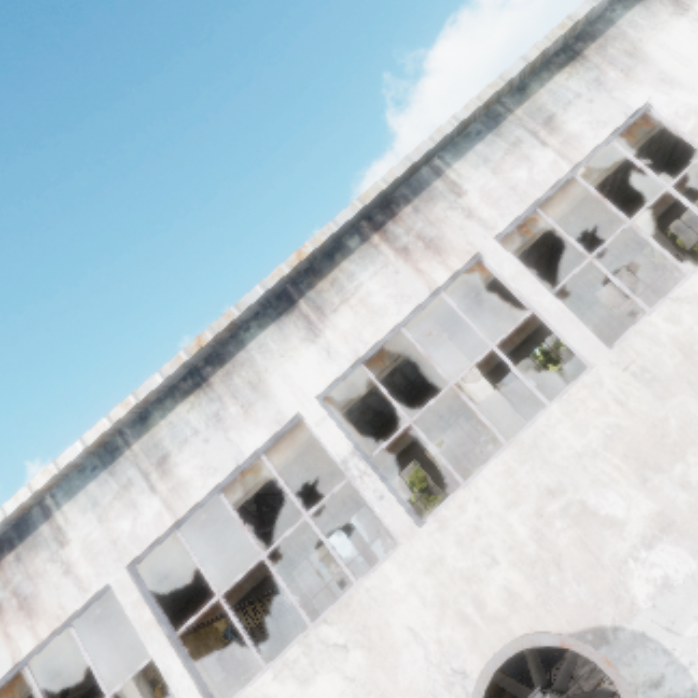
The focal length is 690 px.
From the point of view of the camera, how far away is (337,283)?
12152mm

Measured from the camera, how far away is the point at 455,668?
10.8 meters

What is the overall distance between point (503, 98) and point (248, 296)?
5898mm

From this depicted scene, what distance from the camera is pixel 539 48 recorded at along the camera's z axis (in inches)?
462

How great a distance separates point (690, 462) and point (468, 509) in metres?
3.36

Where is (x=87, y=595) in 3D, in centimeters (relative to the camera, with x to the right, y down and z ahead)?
(-425, 387, 1204)

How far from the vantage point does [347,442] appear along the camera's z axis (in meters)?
11.6

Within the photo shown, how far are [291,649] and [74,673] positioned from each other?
1878 cm

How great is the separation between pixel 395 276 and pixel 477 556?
15.0ft

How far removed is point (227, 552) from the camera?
28498 mm

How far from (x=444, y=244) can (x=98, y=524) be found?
7.54 metres

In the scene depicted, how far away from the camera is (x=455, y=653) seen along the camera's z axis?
1080 centimetres

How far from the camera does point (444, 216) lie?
1198 cm

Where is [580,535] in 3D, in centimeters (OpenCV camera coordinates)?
(342, 264, 1071)

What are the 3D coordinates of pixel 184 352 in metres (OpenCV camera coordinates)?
(-2.83, -0.03, 12.01)

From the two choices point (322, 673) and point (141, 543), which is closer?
point (322, 673)

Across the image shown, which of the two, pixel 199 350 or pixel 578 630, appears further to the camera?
pixel 199 350

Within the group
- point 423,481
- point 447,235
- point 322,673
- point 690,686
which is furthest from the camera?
point 423,481

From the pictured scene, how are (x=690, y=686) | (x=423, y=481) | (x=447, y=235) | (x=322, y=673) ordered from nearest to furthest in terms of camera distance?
(x=690, y=686), (x=322, y=673), (x=447, y=235), (x=423, y=481)

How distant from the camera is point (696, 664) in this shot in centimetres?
1017

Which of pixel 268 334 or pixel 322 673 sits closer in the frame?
pixel 322 673

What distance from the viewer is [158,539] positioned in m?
12.1

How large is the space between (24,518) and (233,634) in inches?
373
